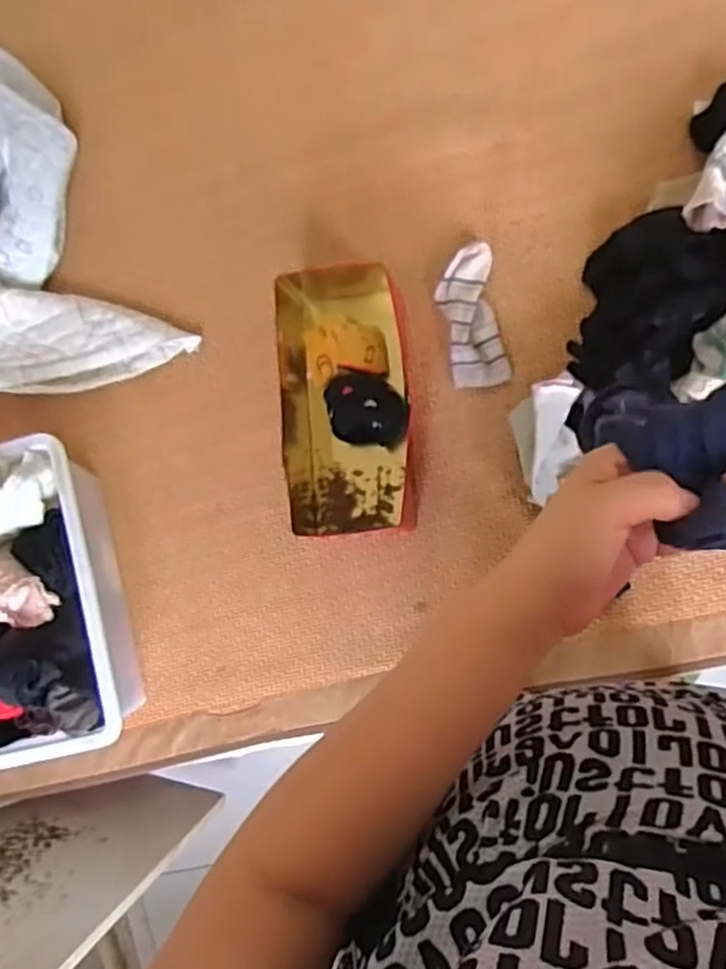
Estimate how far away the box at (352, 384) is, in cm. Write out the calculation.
Opposite edges: (338, 265), (352, 534)
Physical size ≈ 31.1 cm
Apparent size = √((352 − 338)² + (534 − 265)²) = 269 px
Focal length ≈ 730 px
Depth = focal length × physical size ÷ apparent size = 730 × 31.1 ÷ 269 = 84.4 cm
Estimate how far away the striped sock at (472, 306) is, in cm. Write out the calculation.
Opposite edges: (459, 248), (483, 389)
Physical size ≈ 16.3 cm
Apparent size = √((483 − 459)² + (389 − 248)²) = 143 px
Depth = focal length × physical size ÷ apparent size = 730 × 16.3 ÷ 143 = 83.2 cm
